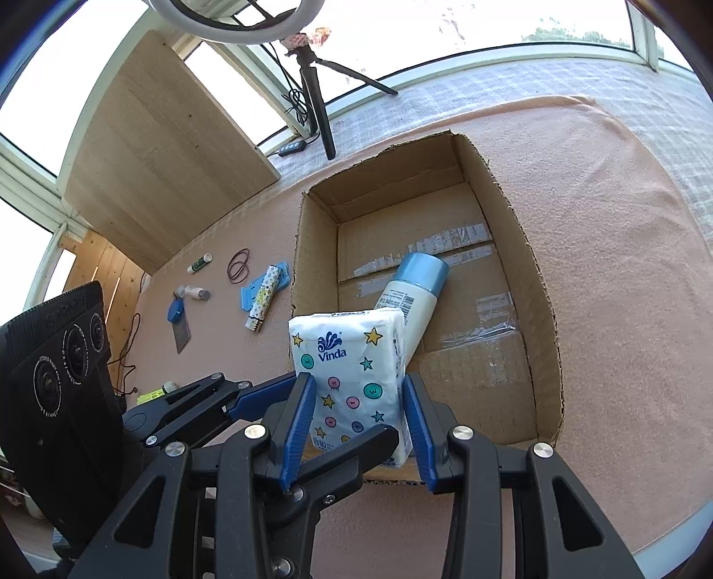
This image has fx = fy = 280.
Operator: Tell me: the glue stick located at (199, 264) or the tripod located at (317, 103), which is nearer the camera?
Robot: The tripod is nearer the lens.
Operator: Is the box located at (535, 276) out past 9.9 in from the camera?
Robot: no
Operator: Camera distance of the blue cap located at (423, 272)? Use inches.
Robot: It's roughly 7.9 in from the lens.
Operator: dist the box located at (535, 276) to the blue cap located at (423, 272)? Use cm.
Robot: Roughly 8.7 cm in a straight line.
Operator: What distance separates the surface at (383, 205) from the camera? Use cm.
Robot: Depth: 27.9 cm.
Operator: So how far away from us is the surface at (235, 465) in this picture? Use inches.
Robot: The depth is 2.4 in.
